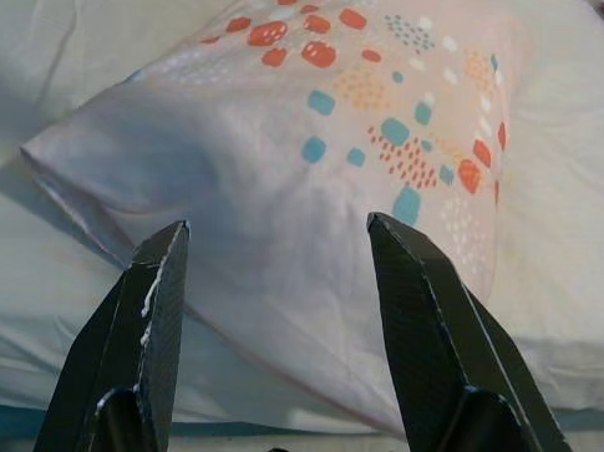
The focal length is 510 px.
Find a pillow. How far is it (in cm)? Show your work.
Location: (344, 95)
Edge pixels: (174, 49), (493, 263)
Size in pixels = sqrt((493 - 174)**2 + (263 - 49)**2) = 384 px
Real size ~ 34.7 cm
Depth = focal length * real size / size in pixels = 510 * 34.7 / 384 = 46.1 cm
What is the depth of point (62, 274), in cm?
40.5
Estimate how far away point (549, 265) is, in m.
0.554
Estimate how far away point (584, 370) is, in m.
0.509
